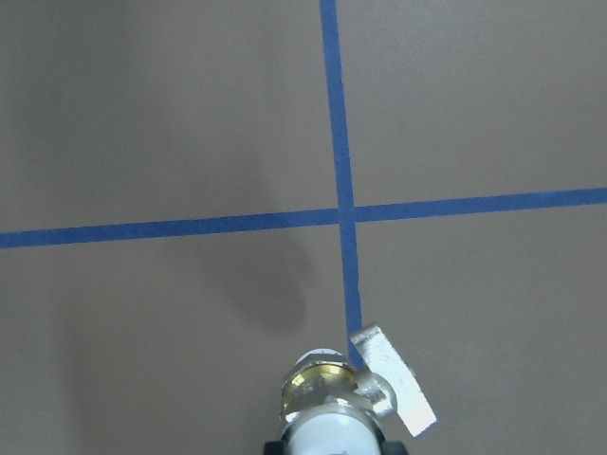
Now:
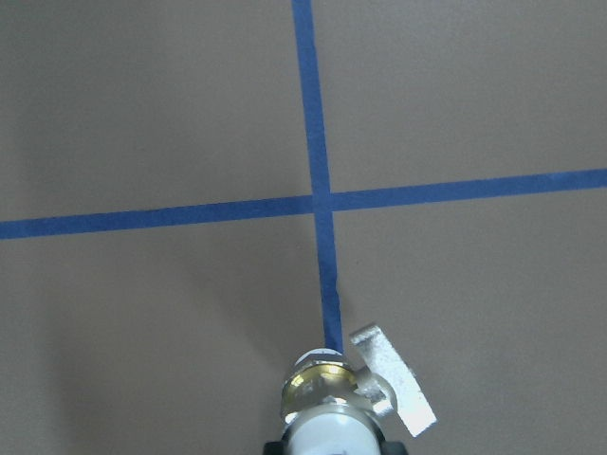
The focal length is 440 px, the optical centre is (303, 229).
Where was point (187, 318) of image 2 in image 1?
[226, 315]
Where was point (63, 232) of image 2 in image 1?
[117, 238]
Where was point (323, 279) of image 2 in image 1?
[346, 281]
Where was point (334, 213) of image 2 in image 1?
[356, 224]
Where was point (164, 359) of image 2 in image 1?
[204, 352]
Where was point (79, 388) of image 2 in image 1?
[126, 378]
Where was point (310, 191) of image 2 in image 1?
[336, 205]
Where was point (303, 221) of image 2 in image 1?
[329, 230]
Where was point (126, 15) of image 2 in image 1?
[180, 52]
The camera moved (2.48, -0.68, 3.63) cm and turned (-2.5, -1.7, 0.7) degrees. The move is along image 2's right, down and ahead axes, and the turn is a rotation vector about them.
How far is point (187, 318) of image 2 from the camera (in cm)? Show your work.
Match in image 1: (226, 315)
Lens distortion: small
Corrected for the turn = (226, 315) rotated by (2.5, 1.7, -0.7) degrees = (241, 296)
Parallax in x = 241 - 187 = 54 px
Pixels from centre = 241 - 303 = -62 px
Depth = (focal length × move right - pixels from centre × move ahead) / parallax = (440 × 2.48 - (-62) × 3.63) / 54 = (1091.2 - (-225.06)) / 54 = 1316.26 / 54 = 24.4 cm
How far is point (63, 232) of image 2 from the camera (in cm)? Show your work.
Match in image 1: (117, 238)
Lens distortion: small
Corrected for the turn = (117, 238) rotated by (2.5, 1.7, -0.7) degrees = (132, 221)
Parallax in x = 132 - 63 = 69 px
Pixels from centre = 132 - 303 = -171 px
Depth = (focal length × move right - pixels from centre × move ahead) / parallax = (440 × 2.48 - (-171) × 3.63) / 69 = (1091.2 - (-620.73)) / 69 = 1711.93 / 69 = 24.8 cm
